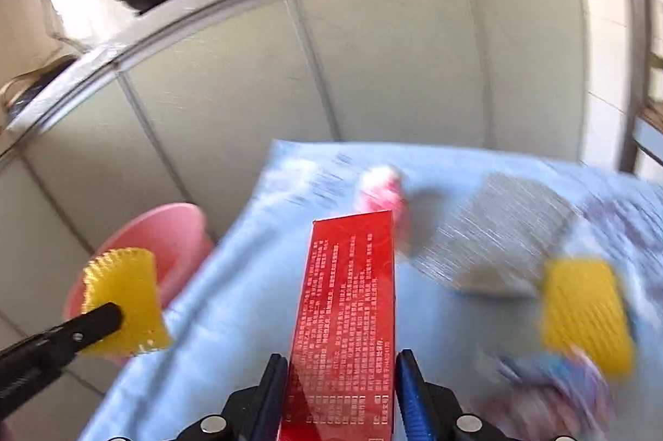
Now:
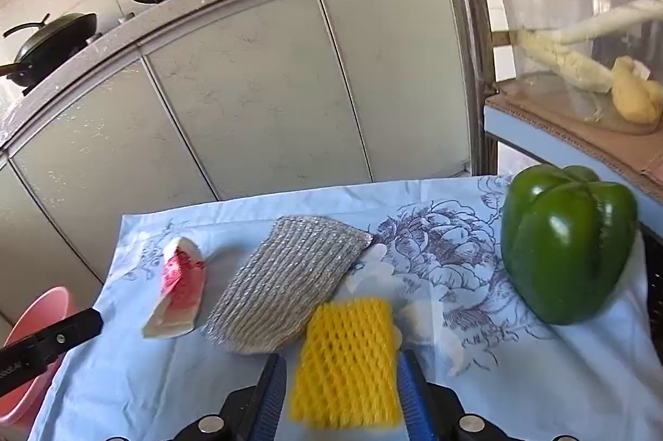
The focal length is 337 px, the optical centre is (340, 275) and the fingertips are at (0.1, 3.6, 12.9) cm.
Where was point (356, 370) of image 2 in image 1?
[600, 321]
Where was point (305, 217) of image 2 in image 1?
[519, 178]
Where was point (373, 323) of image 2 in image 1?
[605, 282]
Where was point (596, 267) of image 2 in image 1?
out of view
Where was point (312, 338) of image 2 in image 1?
[557, 287]
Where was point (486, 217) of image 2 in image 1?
[662, 216]
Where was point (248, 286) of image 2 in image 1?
[474, 230]
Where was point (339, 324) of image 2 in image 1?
[578, 278]
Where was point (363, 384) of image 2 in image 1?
[608, 334]
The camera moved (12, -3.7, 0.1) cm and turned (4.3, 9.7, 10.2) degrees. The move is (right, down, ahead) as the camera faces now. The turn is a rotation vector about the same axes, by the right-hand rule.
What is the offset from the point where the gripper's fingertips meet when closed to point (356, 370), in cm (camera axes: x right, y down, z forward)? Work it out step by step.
Match in image 1: (600, 321)
Lens distortion: too large to triangulate
Estimated depth ≈ 17.6 cm
Right of the camera = (x - centre x) * depth / focal length = (356 - 340) * 17.6 / 337 = 0.8 cm
Down from the camera = (y - centre y) * depth / focal length = (370 - 275) * 17.6 / 337 = 5.0 cm
From the fingertips = (right, down, depth) - fingertips = (0.8, 5.0, 17.6) - (0.1, 3.6, 12.9) = (0.7, 1.4, 4.7) cm
Between the fingers? no
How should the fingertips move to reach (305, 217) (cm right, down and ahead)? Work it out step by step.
Match in image 1: (519, 178)
Lens distortion: too large to triangulate
Estimated depth ≈ 27.7 cm
Right of the camera = (x - centre x) * depth / focal length = (305 - 340) * 27.7 / 337 = -2.9 cm
Down from the camera = (y - centre y) * depth / focal length = (217 - 275) * 27.7 / 337 = -4.8 cm
From the fingertips = (right, down, depth) - fingertips = (-2.9, -4.8, 27.7) - (0.1, 3.6, 12.9) = (-3.0, -8.4, 14.8) cm
Between the fingers? no
